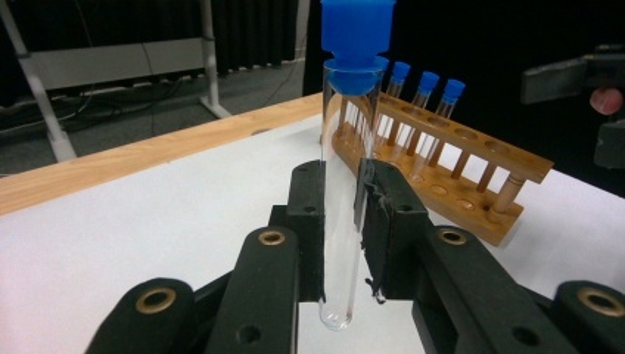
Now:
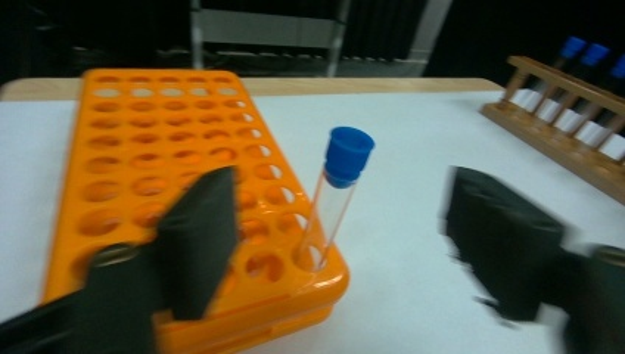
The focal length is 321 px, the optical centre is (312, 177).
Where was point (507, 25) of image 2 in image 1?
hidden
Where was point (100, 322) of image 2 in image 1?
on the gripper
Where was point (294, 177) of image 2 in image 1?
out of view
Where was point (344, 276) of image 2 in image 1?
out of view
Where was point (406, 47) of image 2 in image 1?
[290, 48]
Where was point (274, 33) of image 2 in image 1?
[137, 63]
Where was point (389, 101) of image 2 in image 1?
[210, 160]
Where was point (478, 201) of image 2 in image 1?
on the gripper
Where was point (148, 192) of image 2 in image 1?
out of view
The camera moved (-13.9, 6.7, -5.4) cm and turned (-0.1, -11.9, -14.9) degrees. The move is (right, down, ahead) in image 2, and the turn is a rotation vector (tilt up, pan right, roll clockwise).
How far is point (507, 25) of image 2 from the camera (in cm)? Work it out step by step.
Same point in image 1: hidden, so can't triangulate
Depth by eye ~ 122.3 cm
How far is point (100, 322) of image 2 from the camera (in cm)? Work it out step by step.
Same point in image 1: it moves with the camera, so can't triangulate
Depth by eye ~ 4.9 cm
